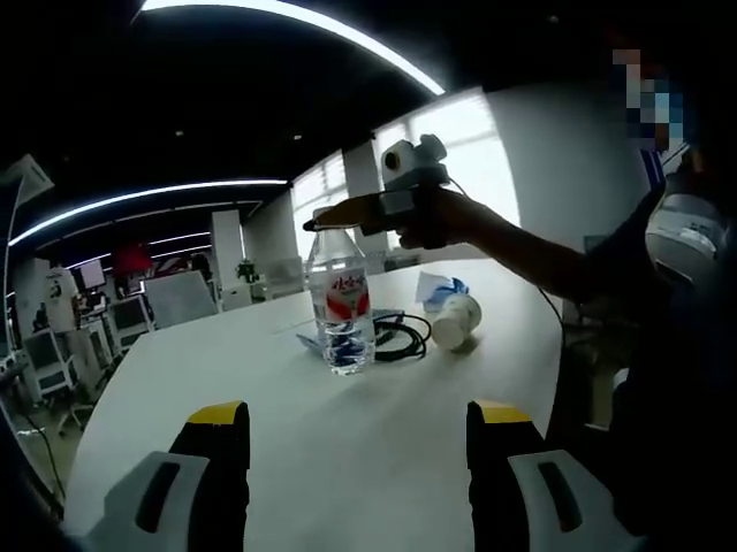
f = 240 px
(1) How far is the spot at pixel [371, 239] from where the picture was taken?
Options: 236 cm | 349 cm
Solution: 349 cm
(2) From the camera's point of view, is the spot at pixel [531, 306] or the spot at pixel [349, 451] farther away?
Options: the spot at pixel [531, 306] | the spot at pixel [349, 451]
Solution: the spot at pixel [531, 306]
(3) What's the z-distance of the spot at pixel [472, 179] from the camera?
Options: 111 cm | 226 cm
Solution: 226 cm
